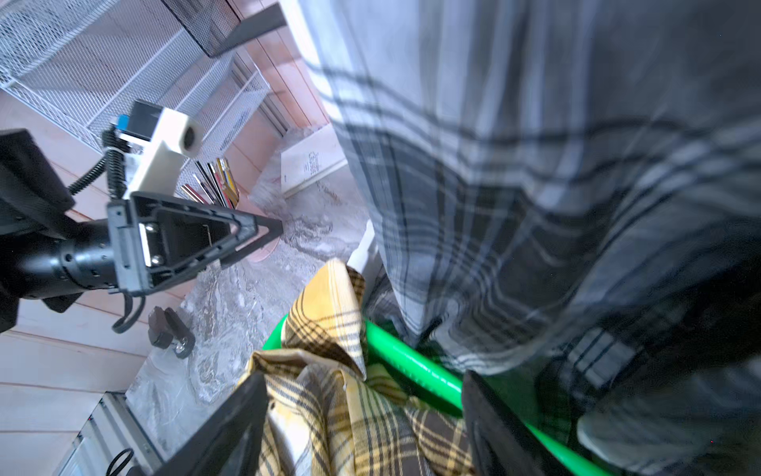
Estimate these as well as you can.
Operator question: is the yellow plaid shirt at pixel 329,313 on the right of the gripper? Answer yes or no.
No
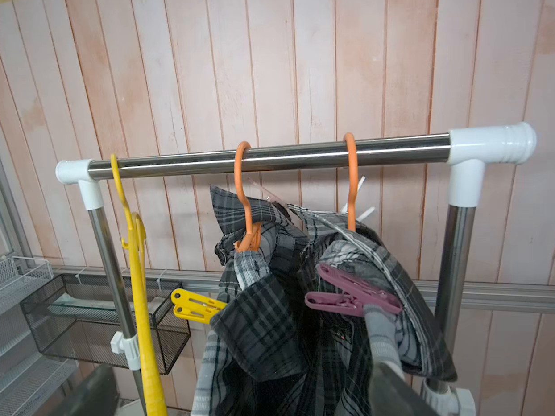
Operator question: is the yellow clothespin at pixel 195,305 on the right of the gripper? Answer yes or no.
No
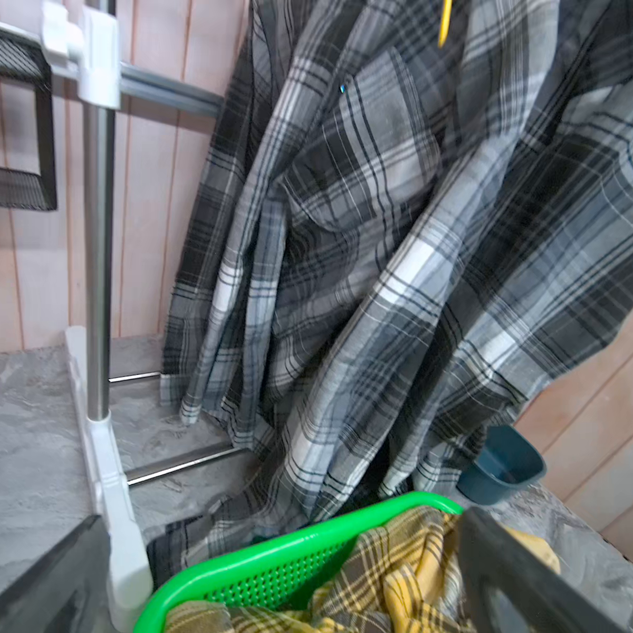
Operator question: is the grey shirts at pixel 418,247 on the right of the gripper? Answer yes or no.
Yes
